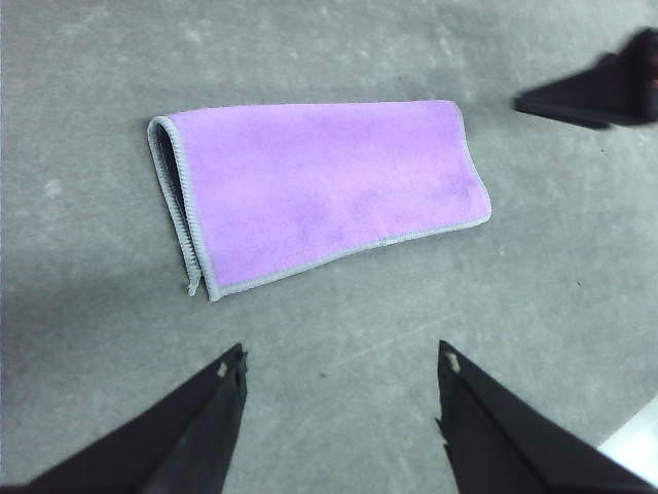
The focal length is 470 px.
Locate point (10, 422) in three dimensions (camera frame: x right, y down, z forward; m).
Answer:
(-0.155, 0.082, 0.218)

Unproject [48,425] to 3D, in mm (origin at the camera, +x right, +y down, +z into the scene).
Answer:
(-141, 86, 225)

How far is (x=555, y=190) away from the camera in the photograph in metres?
0.480

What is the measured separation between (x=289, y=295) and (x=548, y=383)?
23.9 cm

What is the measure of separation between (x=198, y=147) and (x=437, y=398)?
235 millimetres

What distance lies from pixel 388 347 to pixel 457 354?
0.708 ft

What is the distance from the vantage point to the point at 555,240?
45.6 centimetres

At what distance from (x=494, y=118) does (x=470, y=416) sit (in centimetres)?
42.4

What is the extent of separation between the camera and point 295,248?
309 mm

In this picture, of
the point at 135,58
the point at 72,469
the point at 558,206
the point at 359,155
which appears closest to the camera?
the point at 72,469

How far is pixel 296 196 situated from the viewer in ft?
1.044

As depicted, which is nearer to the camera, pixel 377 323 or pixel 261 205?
pixel 261 205

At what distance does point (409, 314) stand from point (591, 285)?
0.226 metres

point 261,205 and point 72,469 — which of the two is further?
point 261,205

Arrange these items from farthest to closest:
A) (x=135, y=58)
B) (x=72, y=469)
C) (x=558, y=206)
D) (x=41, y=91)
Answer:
1. (x=558, y=206)
2. (x=135, y=58)
3. (x=41, y=91)
4. (x=72, y=469)

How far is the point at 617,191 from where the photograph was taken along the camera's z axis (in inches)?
21.11

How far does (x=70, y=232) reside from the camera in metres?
0.255

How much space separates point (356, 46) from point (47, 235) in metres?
0.283

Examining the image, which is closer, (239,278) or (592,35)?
(239,278)

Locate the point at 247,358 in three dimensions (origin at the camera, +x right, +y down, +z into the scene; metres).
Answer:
(-0.024, 0.028, 0.116)

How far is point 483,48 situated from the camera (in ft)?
1.624

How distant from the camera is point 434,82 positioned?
0.440 m

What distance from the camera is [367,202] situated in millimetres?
351
